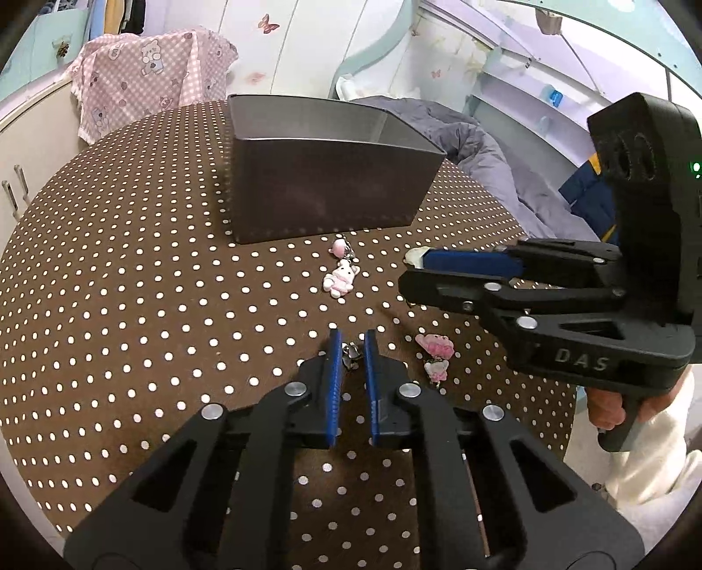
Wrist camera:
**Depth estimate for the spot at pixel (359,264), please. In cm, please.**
17.3cm

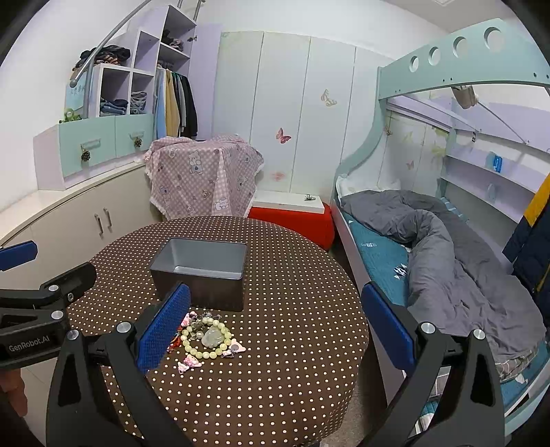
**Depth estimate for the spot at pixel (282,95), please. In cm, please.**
151.3cm

